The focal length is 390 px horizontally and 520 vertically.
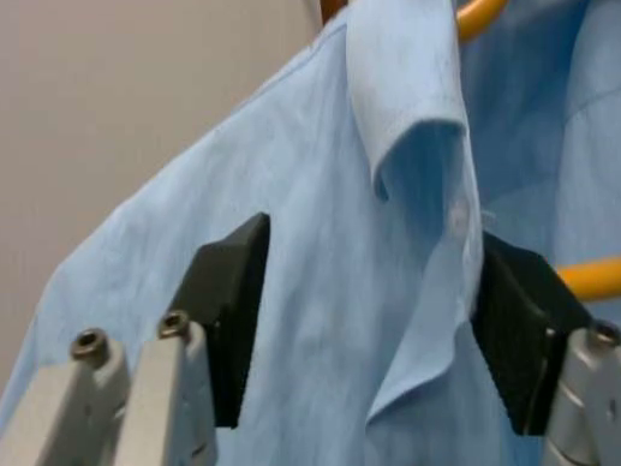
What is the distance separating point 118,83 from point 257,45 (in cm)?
24.7

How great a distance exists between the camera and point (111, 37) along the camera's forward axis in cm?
55.3

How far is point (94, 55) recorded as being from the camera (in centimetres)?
53.6

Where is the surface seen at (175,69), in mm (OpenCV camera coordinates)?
(-205, -187, 603)

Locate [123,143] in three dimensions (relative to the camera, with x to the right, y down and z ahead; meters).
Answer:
(-0.259, -0.092, 0.546)

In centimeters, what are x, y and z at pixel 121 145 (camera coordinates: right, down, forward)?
(-26.0, -9.0, 54.5)

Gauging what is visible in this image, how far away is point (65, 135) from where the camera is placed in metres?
0.506

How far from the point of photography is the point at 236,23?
68.0 centimetres

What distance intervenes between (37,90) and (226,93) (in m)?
0.257

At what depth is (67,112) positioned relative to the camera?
0.510m

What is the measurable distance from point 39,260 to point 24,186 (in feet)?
0.223

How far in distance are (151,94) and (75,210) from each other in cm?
16.5

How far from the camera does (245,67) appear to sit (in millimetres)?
678

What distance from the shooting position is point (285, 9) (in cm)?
74.3

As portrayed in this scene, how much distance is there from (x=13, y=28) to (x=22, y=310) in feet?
0.846

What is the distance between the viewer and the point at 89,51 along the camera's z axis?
534mm

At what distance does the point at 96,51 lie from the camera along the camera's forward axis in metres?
0.539

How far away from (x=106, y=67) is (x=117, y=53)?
2.4 cm
